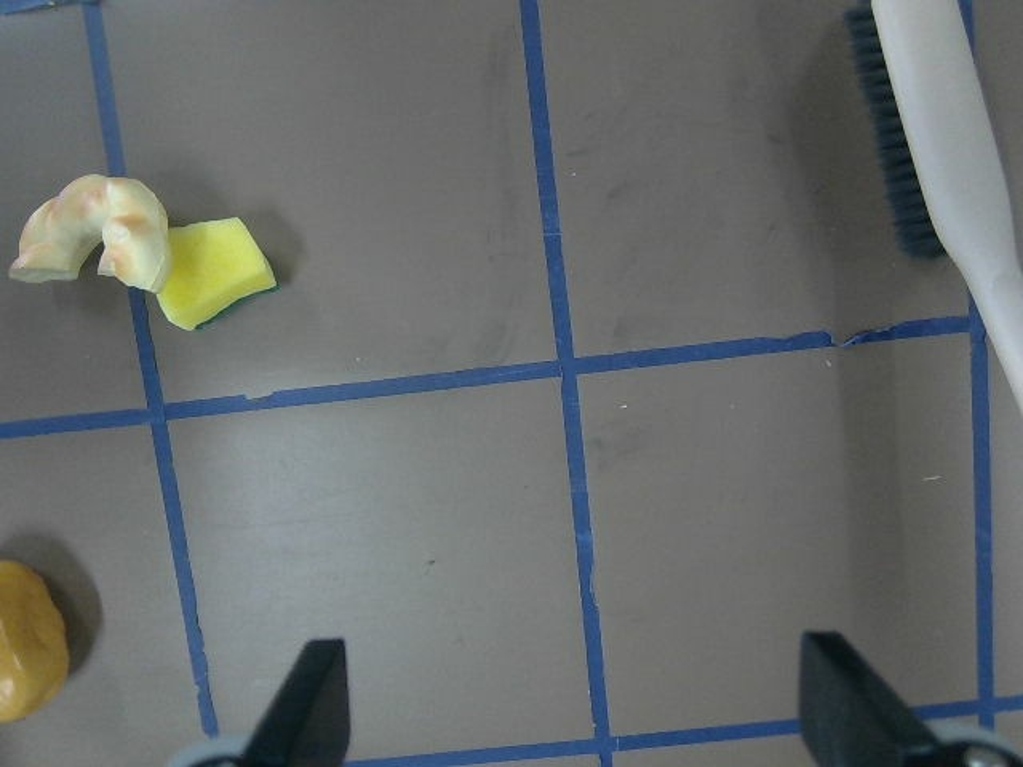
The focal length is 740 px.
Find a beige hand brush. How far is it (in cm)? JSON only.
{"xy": [959, 174], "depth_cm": 36.3}
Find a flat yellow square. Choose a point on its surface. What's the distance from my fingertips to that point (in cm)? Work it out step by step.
Where the fingertips would meet: at (570, 656), depth ≈ 16.0 cm
Flat yellow square: at (213, 270), depth ≈ 40.5 cm
Forward = object depth - fingertip depth = 40.5 - 16.0 = 24.5 cm
Right of the fingertips ≈ -17.9 cm
Down from the fingertips ≈ -11.9 cm
Distance = sqrt(forward^2 + right^2 + down^2) = sqrt(24.5^2 + (-17.9)^2 + (-11.9)^2) = 32.6 cm
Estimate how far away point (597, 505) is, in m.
0.444
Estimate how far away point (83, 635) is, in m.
0.461
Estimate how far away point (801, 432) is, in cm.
43.6
